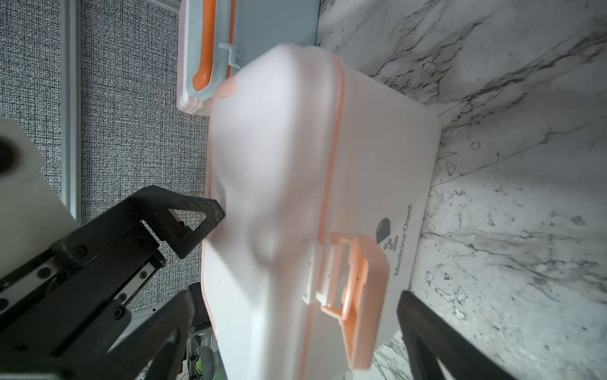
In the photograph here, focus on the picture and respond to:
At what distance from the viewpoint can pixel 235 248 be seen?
0.479 ft

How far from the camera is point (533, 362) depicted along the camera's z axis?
5.34 inches

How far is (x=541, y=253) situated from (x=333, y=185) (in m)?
0.143

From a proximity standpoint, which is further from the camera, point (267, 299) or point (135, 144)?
point (135, 144)

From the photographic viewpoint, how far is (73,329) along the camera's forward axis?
133 millimetres

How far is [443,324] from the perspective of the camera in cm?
7.2

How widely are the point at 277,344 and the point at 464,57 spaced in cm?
23.2

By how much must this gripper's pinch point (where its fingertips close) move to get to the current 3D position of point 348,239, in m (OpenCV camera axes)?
(0.025, -0.026, 0.008)

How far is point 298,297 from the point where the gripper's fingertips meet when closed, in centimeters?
2.0

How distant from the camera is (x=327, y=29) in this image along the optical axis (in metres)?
0.304

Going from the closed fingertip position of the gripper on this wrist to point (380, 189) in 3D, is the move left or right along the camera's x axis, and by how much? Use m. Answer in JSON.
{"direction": "right", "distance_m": 0.055}

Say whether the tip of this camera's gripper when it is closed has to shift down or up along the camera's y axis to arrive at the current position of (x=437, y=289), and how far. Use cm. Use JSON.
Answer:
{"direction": "down", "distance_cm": 3.3}

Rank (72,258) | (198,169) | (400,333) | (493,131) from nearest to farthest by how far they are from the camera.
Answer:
(72,258) → (493,131) → (400,333) → (198,169)

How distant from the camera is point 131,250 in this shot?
166 mm

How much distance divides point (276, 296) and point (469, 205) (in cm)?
15.9

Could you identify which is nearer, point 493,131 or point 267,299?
point 267,299

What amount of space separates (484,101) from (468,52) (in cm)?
4.0

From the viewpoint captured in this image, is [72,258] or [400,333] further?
[400,333]

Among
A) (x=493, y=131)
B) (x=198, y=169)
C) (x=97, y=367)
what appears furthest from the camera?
(x=198, y=169)

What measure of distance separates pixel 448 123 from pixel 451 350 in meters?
0.166

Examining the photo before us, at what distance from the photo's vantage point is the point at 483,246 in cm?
15.6

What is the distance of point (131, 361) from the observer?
62 millimetres

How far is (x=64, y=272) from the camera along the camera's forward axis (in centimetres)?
13.7

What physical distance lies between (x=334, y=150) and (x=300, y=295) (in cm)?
7.4

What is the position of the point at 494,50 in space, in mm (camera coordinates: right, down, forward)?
(144, -90, 153)

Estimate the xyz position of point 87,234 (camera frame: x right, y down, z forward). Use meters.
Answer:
(-0.139, 0.032, 0.142)

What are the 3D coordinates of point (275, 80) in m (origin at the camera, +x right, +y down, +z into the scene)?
(-0.010, -0.049, 0.107)
